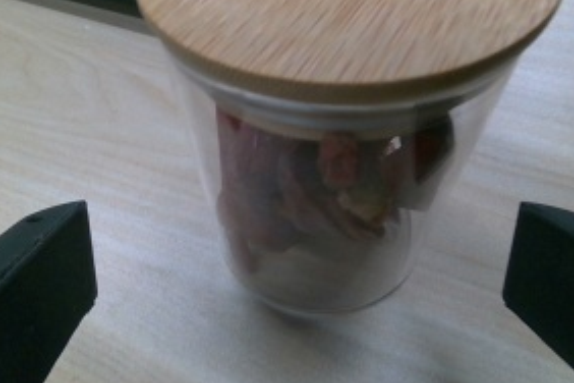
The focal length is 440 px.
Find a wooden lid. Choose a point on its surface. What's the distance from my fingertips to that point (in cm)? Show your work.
Where the fingertips would meet: at (292, 223), depth ~ 11.2 cm
Wooden lid: at (326, 23), depth ~ 6.1 cm
Ahead = object depth - fingertip depth = 6.1 - 11.2 = -5.1 cm
Right of the fingertips ~ 0.1 cm
Down from the fingertips ~ -3.1 cm
Distance = sqrt(ahead**2 + right**2 + down**2) = sqrt((-5.1)**2 + 0.1**2 + (-3.1)**2) = 6.0 cm
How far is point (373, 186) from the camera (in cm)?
7.6
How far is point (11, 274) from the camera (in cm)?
6.5
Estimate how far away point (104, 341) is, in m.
0.124
